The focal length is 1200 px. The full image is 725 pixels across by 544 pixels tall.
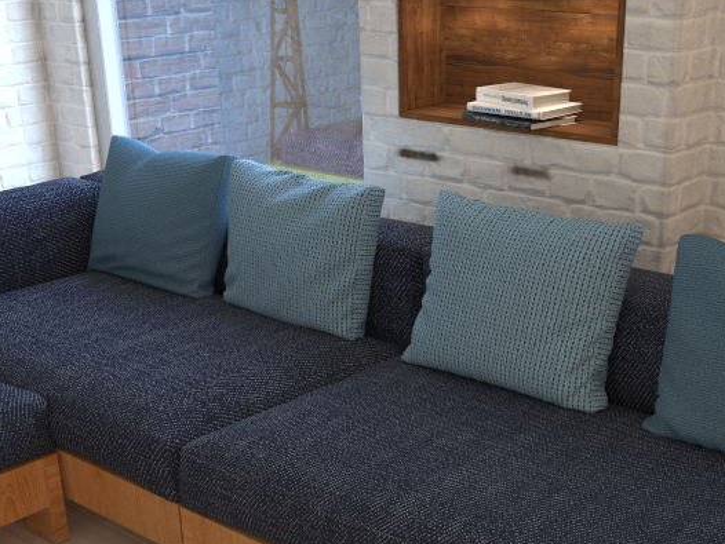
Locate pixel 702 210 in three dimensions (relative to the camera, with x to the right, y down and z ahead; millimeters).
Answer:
(823, -147, 2928)

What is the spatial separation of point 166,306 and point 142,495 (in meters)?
0.78

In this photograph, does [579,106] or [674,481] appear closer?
[674,481]

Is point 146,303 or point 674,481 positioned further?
point 146,303

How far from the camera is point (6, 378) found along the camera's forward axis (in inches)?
117

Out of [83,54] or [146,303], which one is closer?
[146,303]

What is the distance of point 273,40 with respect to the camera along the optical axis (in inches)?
157

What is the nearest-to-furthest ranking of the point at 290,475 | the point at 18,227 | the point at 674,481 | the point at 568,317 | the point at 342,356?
1. the point at 674,481
2. the point at 290,475
3. the point at 568,317
4. the point at 342,356
5. the point at 18,227

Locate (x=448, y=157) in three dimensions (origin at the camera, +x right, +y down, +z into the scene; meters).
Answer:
(0.23, -0.29, 3.22)

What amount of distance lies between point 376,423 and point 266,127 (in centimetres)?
182

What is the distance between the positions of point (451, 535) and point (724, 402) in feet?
2.00

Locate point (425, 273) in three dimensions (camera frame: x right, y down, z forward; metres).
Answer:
(0.16, 0.01, 3.00)

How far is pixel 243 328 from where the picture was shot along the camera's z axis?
3.13 meters

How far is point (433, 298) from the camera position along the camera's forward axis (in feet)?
9.09

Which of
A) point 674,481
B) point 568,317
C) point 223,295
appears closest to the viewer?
point 674,481

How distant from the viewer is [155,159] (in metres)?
3.55

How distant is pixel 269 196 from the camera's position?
3.20m

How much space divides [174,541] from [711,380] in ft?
3.95

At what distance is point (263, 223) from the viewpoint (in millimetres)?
3179

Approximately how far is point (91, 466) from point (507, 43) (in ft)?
4.97

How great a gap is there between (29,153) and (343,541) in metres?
2.99

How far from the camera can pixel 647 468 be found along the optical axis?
2.24m

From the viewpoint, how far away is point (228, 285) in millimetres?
3370
